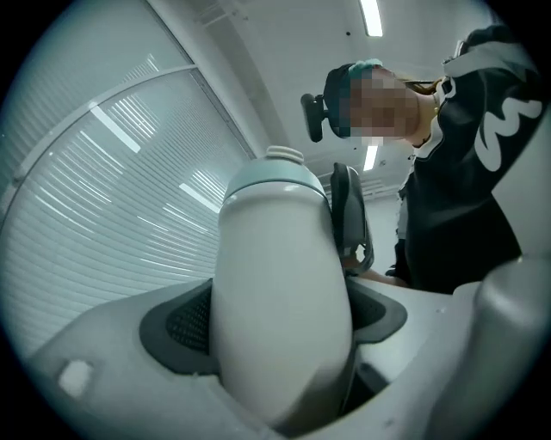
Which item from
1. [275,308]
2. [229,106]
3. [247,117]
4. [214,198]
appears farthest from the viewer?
[247,117]

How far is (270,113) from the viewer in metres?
1.689

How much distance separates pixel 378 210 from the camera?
2.589 meters

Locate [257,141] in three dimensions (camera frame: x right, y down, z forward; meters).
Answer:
(-0.249, -0.971, 1.492)

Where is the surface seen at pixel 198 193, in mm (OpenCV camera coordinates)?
(-368, -114, 546)

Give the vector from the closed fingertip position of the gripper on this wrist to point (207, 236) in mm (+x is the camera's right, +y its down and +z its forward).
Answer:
(-329, 32, 437)

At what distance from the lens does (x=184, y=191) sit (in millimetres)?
474

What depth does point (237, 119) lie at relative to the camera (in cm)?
100.7

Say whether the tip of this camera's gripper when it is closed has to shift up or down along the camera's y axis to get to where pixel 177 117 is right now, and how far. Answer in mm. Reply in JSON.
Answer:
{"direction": "up", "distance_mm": 550}

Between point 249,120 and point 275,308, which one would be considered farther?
point 249,120

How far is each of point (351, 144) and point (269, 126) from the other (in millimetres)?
1631

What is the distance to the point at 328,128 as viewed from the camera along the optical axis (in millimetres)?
1910

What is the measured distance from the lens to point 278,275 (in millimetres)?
68

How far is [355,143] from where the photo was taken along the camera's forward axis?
2153 millimetres

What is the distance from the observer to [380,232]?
2.357 meters

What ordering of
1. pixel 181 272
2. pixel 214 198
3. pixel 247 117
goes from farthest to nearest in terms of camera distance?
pixel 247 117 > pixel 214 198 > pixel 181 272

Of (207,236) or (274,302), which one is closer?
(274,302)

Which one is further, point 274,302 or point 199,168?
point 199,168

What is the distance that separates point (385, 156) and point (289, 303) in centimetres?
310.8

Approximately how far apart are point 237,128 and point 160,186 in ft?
3.081

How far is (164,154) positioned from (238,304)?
0.617 m

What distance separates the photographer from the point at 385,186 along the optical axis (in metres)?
2.526

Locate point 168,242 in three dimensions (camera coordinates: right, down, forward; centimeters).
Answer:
(-37.7, 8.5, 36.8)

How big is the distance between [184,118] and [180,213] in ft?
1.698

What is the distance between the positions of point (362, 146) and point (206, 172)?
9.528 ft

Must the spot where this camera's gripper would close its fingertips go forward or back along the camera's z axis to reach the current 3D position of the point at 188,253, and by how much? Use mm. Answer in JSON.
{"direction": "forward", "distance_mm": 328}

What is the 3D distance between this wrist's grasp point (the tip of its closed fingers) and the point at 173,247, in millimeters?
467
